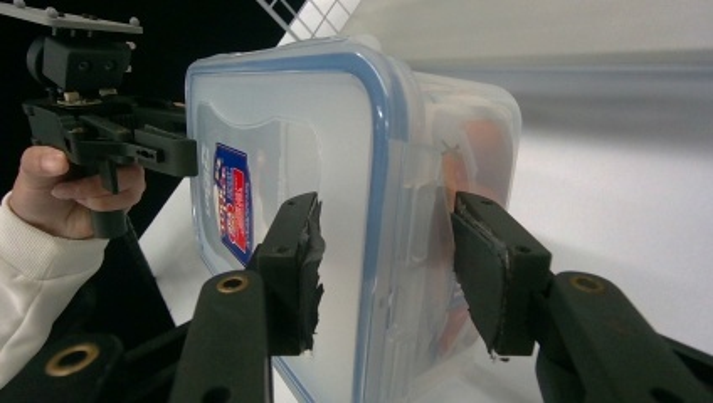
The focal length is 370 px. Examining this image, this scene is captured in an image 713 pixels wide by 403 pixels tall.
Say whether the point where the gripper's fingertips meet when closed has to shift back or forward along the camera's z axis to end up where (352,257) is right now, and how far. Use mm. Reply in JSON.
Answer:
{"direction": "back", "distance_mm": 23}

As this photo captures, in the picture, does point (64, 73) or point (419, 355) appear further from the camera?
point (64, 73)

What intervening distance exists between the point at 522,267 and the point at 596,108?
6.53 inches

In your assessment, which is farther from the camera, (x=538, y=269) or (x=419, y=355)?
(x=419, y=355)

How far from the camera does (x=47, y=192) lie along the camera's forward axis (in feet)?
0.859

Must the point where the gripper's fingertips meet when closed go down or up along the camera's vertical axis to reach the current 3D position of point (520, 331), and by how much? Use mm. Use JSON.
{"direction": "down", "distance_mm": 19}

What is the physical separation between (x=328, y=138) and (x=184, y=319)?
12.35 inches

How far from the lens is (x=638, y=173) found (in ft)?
0.538

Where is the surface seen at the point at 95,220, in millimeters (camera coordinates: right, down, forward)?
(-201, 15, 280)

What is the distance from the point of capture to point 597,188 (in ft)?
0.564

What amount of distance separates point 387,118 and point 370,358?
57 mm

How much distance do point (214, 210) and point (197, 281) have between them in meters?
0.179

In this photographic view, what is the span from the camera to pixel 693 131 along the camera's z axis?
158 millimetres

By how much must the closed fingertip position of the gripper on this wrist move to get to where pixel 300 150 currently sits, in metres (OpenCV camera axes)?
(-0.026, -0.023, 0.003)

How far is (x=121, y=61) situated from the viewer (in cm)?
25.8

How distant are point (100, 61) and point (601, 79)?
31.1cm

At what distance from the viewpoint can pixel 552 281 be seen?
0.225 ft

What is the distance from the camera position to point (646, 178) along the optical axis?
161mm

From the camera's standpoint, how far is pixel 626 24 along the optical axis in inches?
7.42

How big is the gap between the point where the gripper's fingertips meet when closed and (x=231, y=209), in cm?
10.8

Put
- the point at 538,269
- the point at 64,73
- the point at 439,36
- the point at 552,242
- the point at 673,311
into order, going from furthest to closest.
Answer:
1. the point at 439,36
2. the point at 64,73
3. the point at 552,242
4. the point at 673,311
5. the point at 538,269

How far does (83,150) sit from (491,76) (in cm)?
26.1

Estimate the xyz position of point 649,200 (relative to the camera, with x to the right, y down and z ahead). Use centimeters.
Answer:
(12.7, 0.0, 15.7)

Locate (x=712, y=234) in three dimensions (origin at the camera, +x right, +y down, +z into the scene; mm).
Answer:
(136, 13, 139)

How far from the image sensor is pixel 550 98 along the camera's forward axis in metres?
0.210

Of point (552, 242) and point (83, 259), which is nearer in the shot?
point (552, 242)

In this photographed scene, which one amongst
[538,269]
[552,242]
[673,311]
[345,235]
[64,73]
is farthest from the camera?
[64,73]
